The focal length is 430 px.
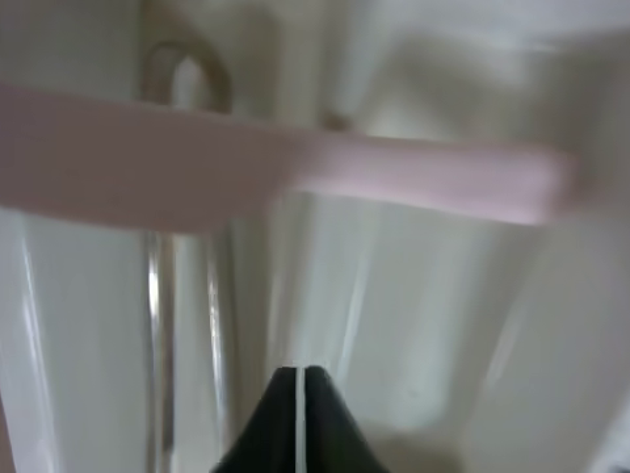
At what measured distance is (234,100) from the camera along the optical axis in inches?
5.41

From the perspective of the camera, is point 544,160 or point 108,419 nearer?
point 544,160

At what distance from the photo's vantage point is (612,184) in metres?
0.125

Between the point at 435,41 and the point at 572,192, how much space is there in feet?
0.194

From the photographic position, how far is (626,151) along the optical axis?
0.121 meters

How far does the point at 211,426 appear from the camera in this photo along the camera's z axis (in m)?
0.187

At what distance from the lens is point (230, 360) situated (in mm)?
172

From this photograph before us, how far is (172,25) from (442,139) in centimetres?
8.9

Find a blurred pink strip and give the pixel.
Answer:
(211, 166)

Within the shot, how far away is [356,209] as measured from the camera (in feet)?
0.473

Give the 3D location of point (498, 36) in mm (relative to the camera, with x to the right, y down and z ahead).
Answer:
(51, -55, 118)

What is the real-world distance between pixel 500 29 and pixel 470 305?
9.0 cm

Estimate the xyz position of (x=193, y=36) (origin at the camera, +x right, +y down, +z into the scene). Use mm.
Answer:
(-37, -61, 128)

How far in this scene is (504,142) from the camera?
126mm

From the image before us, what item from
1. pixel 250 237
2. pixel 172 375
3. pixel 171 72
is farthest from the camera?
pixel 172 375

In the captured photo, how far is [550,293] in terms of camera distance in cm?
14.4

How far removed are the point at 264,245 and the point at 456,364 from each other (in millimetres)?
87

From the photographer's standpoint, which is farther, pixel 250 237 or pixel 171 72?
pixel 250 237
